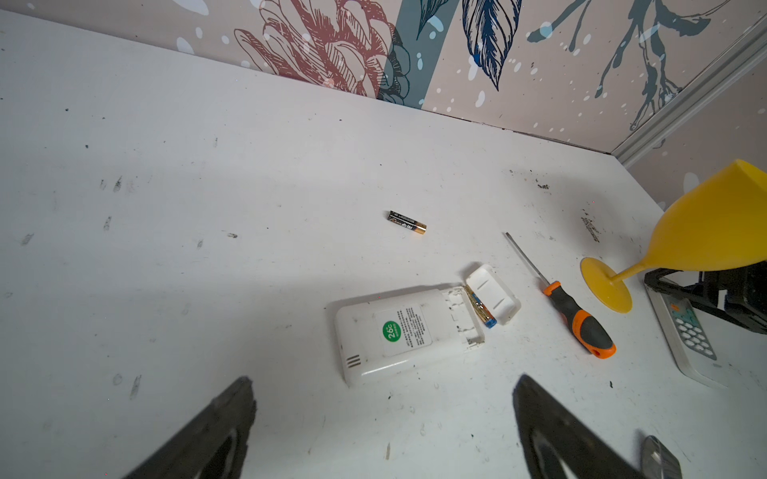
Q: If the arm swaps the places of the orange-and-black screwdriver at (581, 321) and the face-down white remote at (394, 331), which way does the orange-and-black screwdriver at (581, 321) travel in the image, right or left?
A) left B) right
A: A)
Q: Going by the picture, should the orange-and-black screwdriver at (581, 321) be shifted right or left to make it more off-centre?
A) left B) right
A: B)
